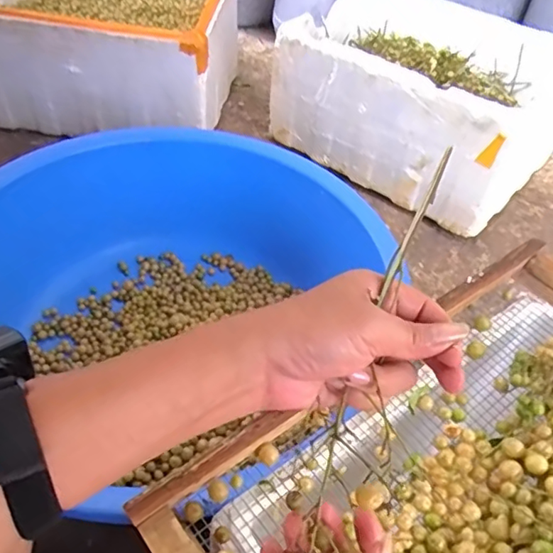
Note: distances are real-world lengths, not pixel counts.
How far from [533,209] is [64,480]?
127.8 cm

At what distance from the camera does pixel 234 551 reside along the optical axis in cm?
44.6

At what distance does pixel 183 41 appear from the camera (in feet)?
3.543

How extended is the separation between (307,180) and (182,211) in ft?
0.819

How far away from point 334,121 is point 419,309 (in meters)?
0.946

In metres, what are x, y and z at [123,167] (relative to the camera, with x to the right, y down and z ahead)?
(-0.277, -0.197, 0.961)

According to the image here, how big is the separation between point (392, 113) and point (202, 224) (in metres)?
0.448

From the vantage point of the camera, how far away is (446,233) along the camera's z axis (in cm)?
123.3

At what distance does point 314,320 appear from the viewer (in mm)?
296

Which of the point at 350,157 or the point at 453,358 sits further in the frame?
the point at 350,157

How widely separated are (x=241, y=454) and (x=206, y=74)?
0.916 metres

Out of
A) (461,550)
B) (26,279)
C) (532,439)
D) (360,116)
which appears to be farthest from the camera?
(360,116)

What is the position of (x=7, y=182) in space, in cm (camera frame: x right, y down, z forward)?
(-43.7, -15.2, 85.0)

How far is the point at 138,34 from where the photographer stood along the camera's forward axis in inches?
42.32

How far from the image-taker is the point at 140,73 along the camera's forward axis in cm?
115.6

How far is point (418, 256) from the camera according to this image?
1165 millimetres

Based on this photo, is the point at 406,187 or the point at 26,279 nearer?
the point at 26,279

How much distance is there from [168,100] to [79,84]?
0.206 m

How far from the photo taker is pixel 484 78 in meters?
1.249

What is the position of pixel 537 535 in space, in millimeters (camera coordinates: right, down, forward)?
(214, 213, 455)

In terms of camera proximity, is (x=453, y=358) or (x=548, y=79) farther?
(x=548, y=79)

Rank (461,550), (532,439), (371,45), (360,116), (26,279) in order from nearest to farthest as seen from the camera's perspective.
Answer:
(461,550) < (532,439) < (26,279) < (360,116) < (371,45)

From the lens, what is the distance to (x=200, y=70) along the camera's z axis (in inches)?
44.59
